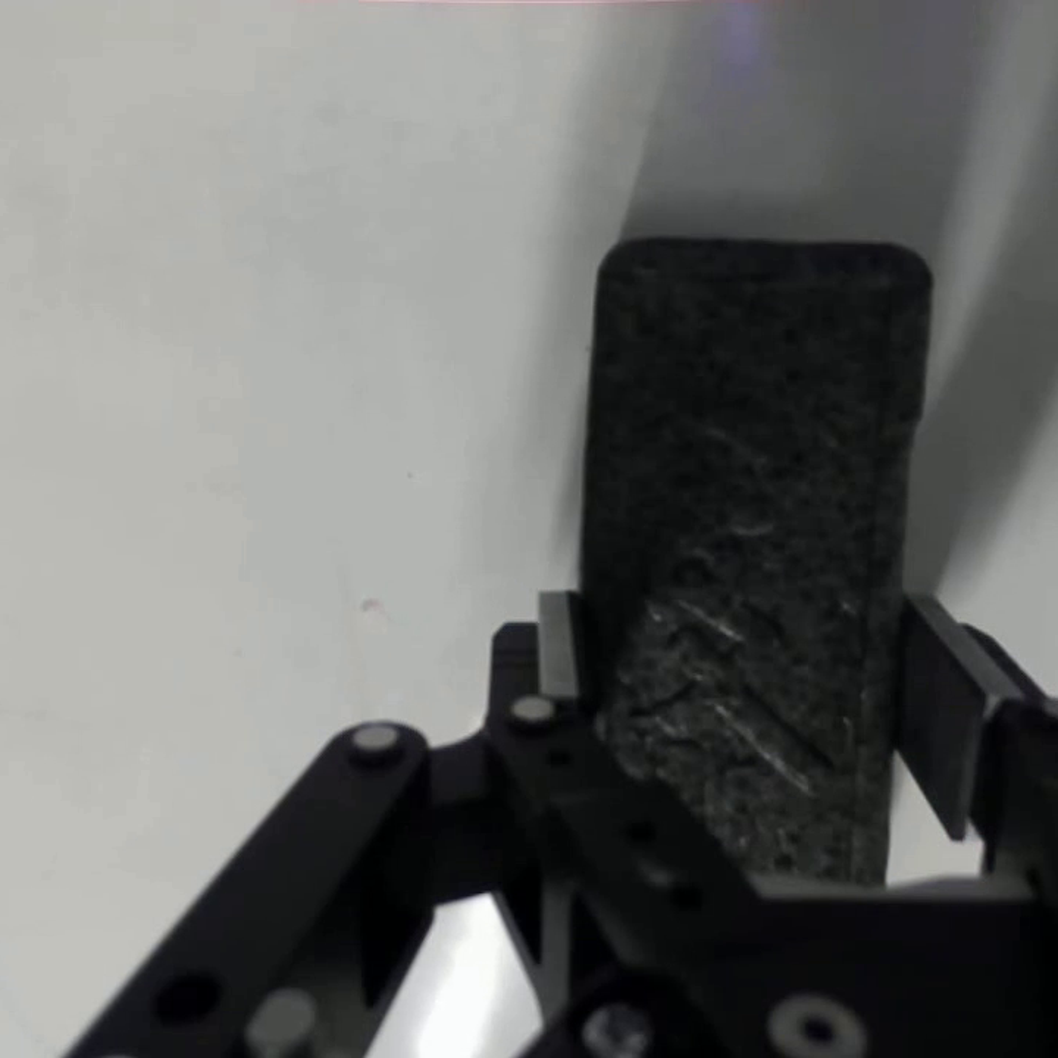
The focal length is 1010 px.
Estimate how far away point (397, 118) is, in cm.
16.9
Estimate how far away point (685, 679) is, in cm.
15.8
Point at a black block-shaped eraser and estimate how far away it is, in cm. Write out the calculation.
Location: (747, 425)
Endpoints: (580, 540), (901, 566)
Span in the image = sqrt((901 - 580)^2 + (566 - 540)^2) = 322 px
Actual span: about 4.9 cm
Distance = focal length * actual span / span in the image = 1010 * 4.9 / 322 = 15.4 cm
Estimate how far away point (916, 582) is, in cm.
17.8
